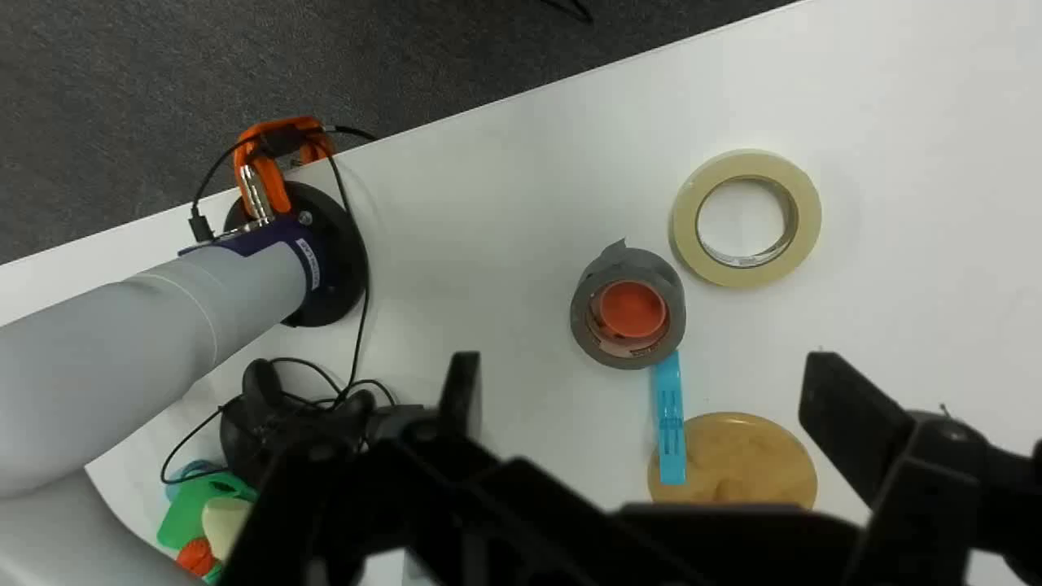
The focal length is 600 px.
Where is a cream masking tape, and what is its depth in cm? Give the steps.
Location: (685, 222)
Opposite edges: (669, 218), (821, 218)
Apparent size = 821 - 669 = 152 px
Real size ~ 12.3 cm
Distance from the camera = focal length * real size / apparent size = 600 * 12.3 / 152 = 48.6 cm
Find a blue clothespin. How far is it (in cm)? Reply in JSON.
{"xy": [669, 422], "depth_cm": 56.3}
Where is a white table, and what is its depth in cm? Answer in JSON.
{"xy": [488, 244], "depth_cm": 58.9}
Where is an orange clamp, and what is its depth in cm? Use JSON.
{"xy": [271, 185], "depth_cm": 59.2}
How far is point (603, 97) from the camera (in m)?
0.516
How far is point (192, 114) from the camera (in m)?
1.475
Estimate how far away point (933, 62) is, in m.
0.453
